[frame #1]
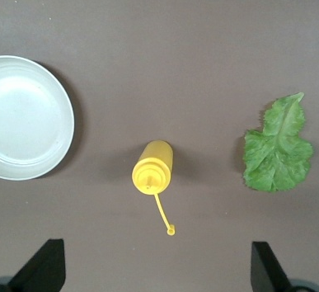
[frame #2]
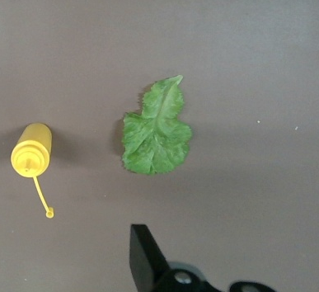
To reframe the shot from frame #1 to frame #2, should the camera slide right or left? right
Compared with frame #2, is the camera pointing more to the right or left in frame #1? left
